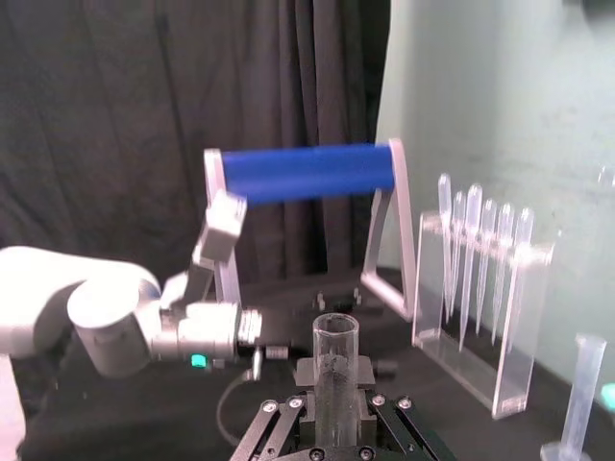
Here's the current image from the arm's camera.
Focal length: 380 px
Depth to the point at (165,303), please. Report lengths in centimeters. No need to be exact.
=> 37 cm
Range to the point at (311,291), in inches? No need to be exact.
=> 29 in
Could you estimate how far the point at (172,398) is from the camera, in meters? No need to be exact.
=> 0.47 m
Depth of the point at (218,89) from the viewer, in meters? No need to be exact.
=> 1.15 m
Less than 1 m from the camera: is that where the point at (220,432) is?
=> yes
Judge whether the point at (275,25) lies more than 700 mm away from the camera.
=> yes
